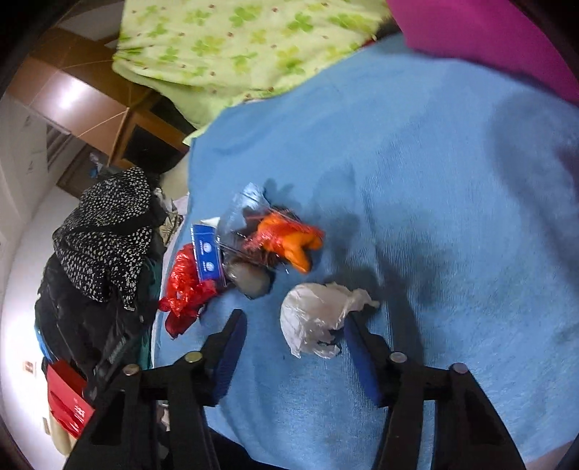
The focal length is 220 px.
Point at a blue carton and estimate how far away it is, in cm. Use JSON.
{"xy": [206, 253], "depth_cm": 25.2}
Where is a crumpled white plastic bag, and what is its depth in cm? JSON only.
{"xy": [315, 318], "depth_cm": 14.2}
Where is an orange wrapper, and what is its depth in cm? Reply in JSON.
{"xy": [289, 238], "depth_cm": 18.4}
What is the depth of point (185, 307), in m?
0.250
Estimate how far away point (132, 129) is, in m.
0.703
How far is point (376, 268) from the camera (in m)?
0.164
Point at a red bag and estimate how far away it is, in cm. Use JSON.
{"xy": [184, 285], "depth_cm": 27.1}
